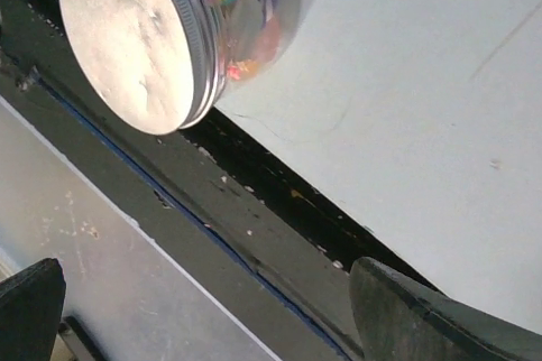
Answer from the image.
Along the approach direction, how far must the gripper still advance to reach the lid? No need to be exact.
Around 9 cm forward.
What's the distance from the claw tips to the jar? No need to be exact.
Close to 9 cm.
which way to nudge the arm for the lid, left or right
Easy: left.
